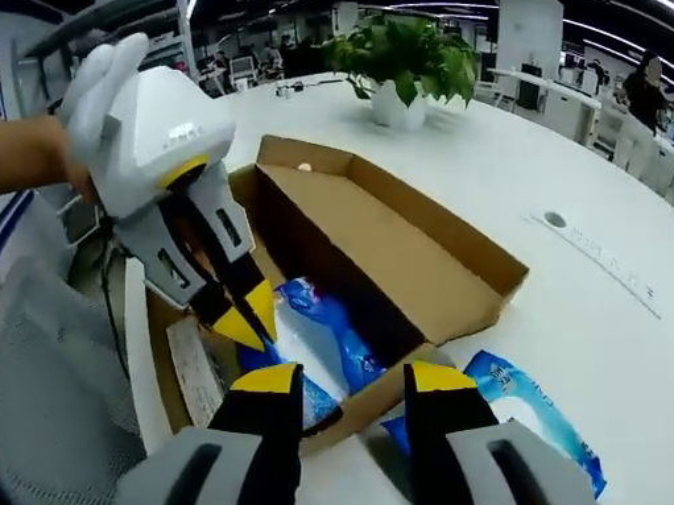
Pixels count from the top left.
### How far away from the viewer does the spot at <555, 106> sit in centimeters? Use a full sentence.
Along the camera's viewing axis, the spot at <555, 106> is 185.6 cm out.

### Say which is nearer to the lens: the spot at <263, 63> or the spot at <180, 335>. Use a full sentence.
Comparing the spot at <263, 63> and the spot at <180, 335>, the smaller distance from the camera belongs to the spot at <180, 335>.

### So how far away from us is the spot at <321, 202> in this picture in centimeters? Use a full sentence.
The spot at <321, 202> is at a depth of 27.9 cm.

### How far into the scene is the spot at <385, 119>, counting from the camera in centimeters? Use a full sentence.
The distance from the camera to the spot at <385, 119> is 62.8 cm.

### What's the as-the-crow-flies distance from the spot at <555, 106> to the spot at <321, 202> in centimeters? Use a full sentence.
Going straight from the spot at <555, 106> to the spot at <321, 202> covers 306.5 cm.

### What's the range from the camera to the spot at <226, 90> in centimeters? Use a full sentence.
The distance from the camera to the spot at <226, 90> comes out to 422.1 cm.

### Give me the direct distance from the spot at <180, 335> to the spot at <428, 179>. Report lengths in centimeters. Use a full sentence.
A string stretched from the spot at <180, 335> to the spot at <428, 179> would measure 41.6 cm.

